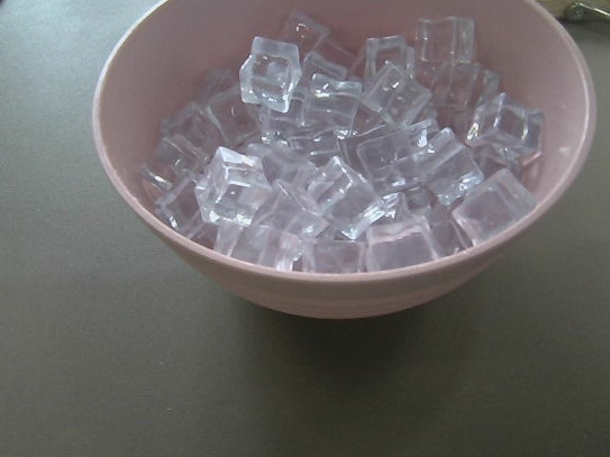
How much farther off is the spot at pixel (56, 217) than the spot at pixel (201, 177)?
7.3 cm

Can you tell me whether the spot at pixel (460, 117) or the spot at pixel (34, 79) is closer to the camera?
The spot at pixel (460, 117)

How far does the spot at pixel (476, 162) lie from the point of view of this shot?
23.4 cm

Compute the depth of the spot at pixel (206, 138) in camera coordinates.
25.0 cm

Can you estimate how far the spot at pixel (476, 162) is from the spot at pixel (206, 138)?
12.6 cm

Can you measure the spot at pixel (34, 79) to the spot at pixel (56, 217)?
13.7 cm

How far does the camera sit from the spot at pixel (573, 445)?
22.0 cm

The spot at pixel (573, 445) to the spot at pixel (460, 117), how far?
15.5 cm

